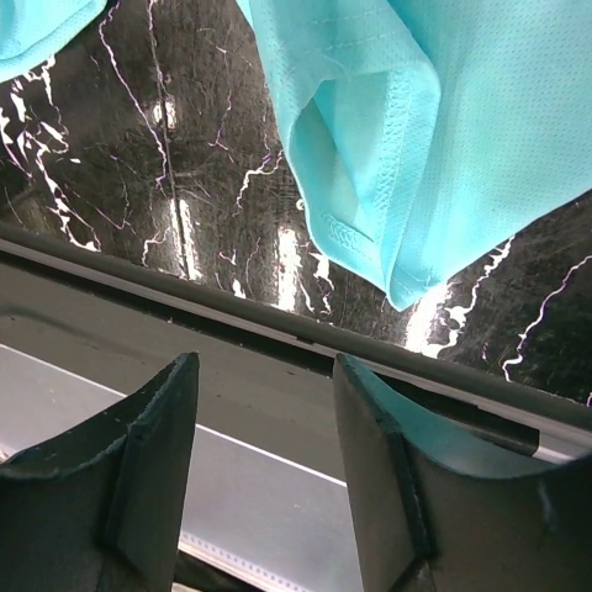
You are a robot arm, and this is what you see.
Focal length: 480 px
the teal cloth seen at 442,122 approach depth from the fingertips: 7 cm
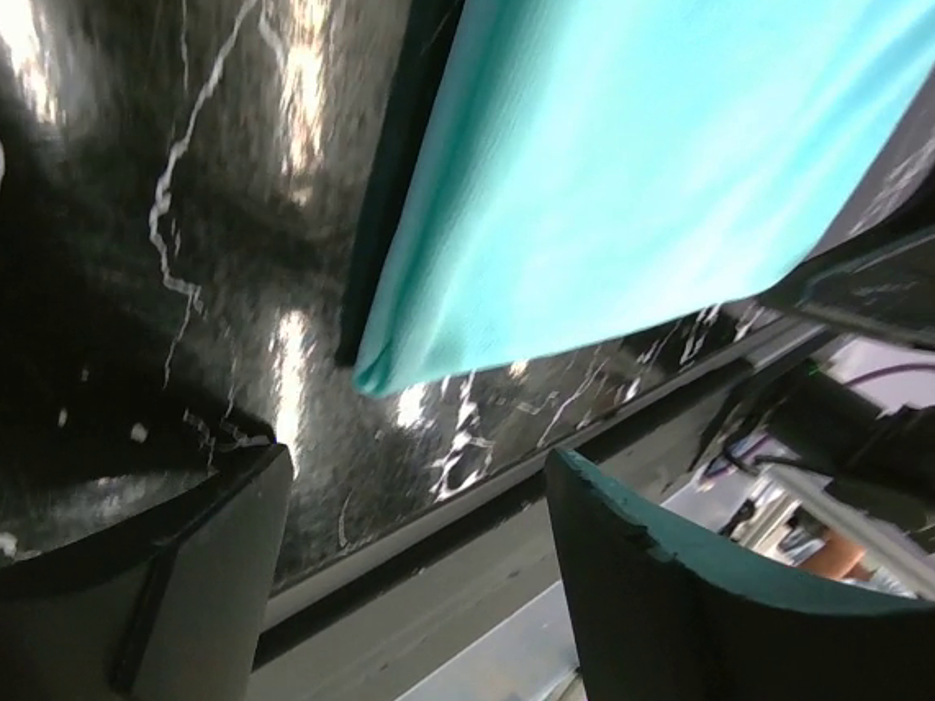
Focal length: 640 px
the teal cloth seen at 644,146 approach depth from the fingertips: 5 cm
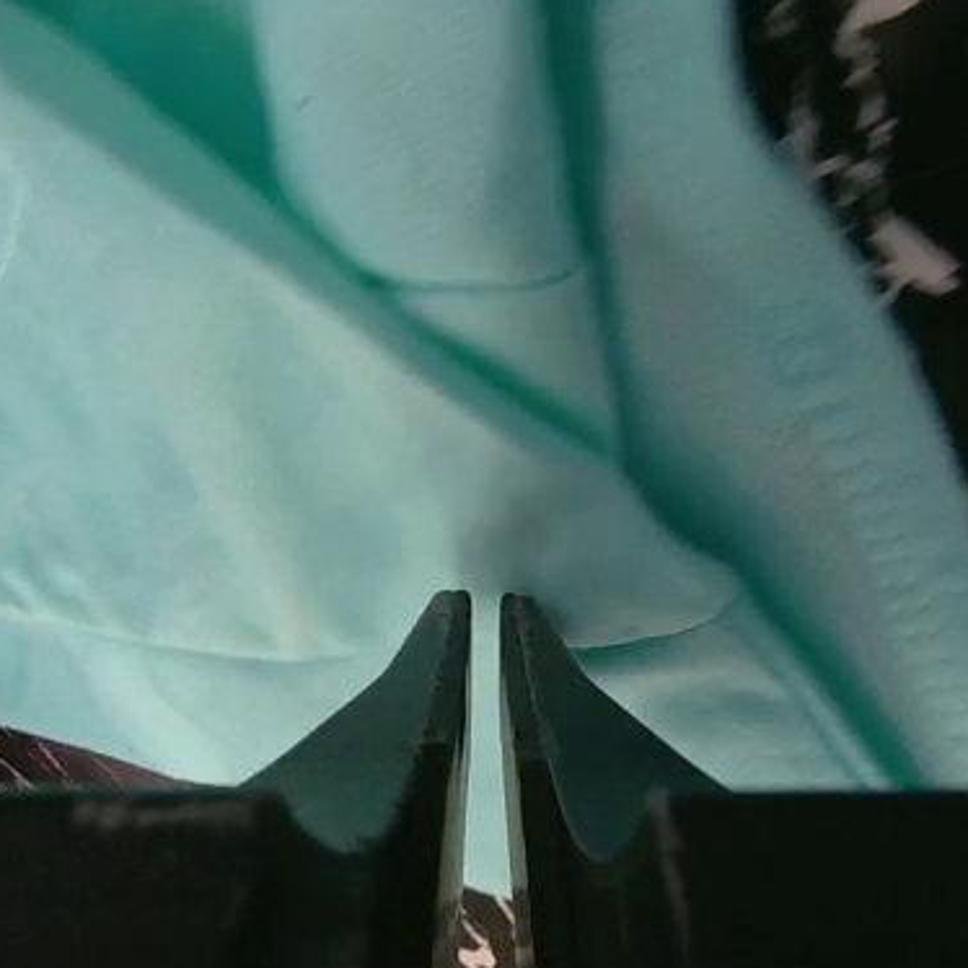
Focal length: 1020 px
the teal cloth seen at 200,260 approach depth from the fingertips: 2 cm
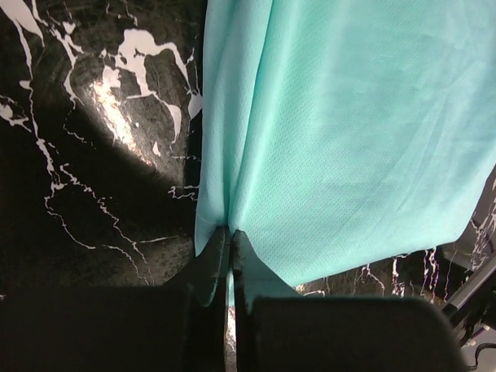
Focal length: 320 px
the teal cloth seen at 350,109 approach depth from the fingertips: 6 cm
